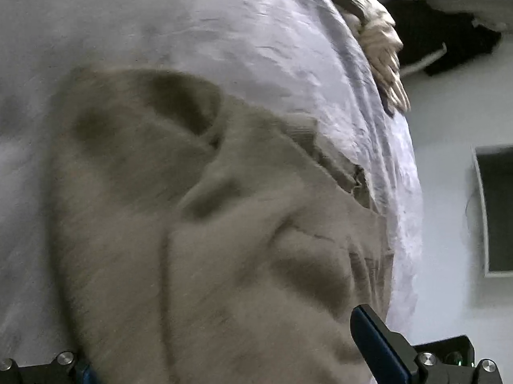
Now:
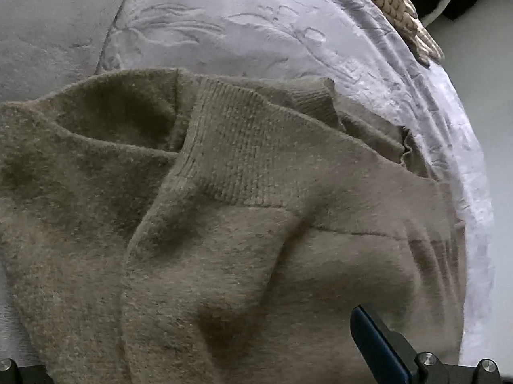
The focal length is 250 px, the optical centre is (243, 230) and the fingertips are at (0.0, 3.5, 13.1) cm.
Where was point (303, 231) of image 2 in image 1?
[284, 226]
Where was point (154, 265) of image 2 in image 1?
[191, 229]
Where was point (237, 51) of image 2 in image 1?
[258, 79]
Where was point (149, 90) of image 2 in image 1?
[197, 94]
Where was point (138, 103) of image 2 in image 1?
[188, 101]
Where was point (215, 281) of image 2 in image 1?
[228, 250]
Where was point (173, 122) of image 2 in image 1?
[211, 124]
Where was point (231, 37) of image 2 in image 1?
[255, 66]
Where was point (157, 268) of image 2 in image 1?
[192, 232]
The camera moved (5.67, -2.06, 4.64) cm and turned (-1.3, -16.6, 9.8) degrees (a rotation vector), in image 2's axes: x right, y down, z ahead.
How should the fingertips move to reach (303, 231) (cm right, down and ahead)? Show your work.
Match in image 1: (284, 226)
Lens distortion: small
With the camera's turn undone = (284, 226) rotated by (1.3, 16.6, -9.8) degrees = (362, 205)
Parallax in x = 362 - 303 = 59 px
Pixels from centre = 362 - 243 = 119 px
Depth = (focal length × move right - pixels from centre × move ahead) / parallax = (250 × 5.67 - 119 × 4.64) / 59 = (1417.5 - 552.16) / 59 = 865.34 / 59 = 14.7 cm
Right of the camera = (x - centre x) × depth / focal length = (303 - 243) × 14.7 / 250 = 3.5 cm
Down from the camera = (y - centre y) × depth / focal length = (231 - 230) × 14.7 / 250 = 0.1 cm
From the fingertips = (right, down, depth) - fingertips = (3.5, 0.1, 14.7) - (0.0, 3.5, 13.1) = (3.5, -3.4, 1.6) cm
Between the fingers? no
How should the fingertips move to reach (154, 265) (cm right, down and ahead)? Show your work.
Match in image 1: (191, 229)
Lens distortion: small
With the camera's turn undone = (191, 229) rotated by (1.3, 16.6, -9.8) degrees = (264, 226)
Parallax in x = 264 - 154 = 110 px
Pixels from centre = 264 - 243 = 21 px
Depth = (focal length × move right - pixels from centre × move ahead) / parallax = (250 × 5.67 - 21 × 4.64) / 110 = (1417.5 - 97.44) / 110 = 1320.06 / 110 = 12.0 cm
Right of the camera ≈ -4.5 cm
Down from the camera ≈ 1.8 cm
From the fingertips = (right, down, depth) - fingertips = (-4.5, 1.8, 12.0) - (0.0, 3.5, 13.1) = (-4.5, -1.7, -1.1) cm
Between the fingers? no
